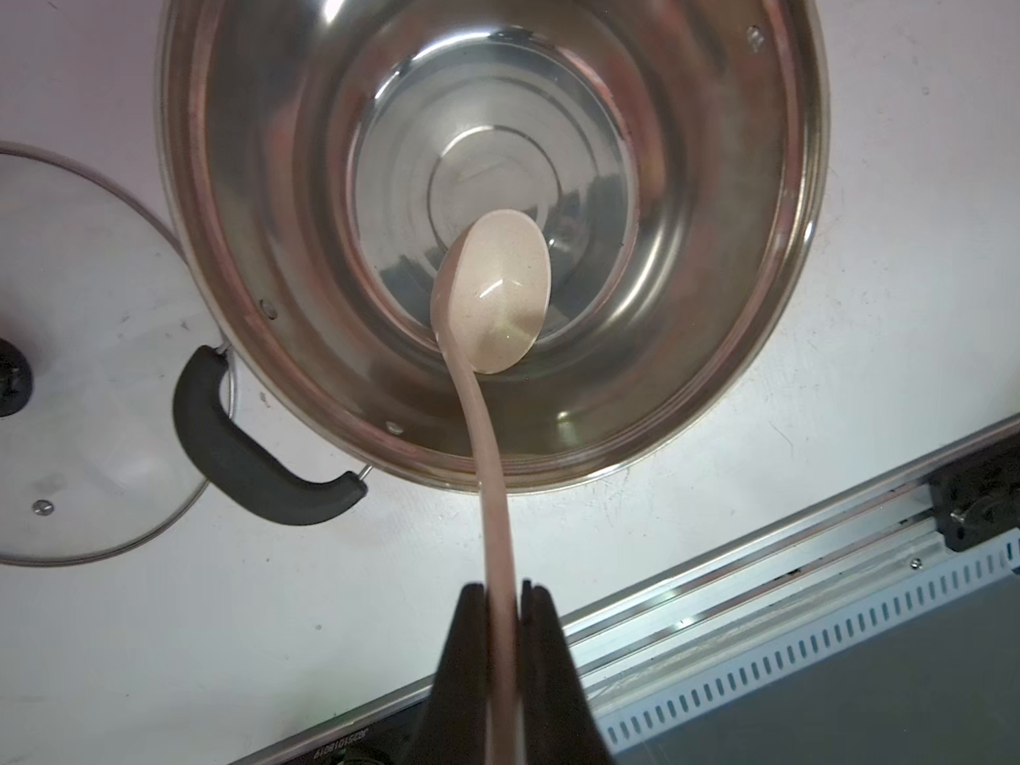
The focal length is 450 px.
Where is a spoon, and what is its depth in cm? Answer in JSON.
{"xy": [491, 291], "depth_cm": 25.8}
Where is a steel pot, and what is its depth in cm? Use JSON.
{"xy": [376, 104], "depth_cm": 25.9}
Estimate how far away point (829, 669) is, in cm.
38.2
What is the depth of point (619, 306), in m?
0.301
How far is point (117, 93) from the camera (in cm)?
25.6
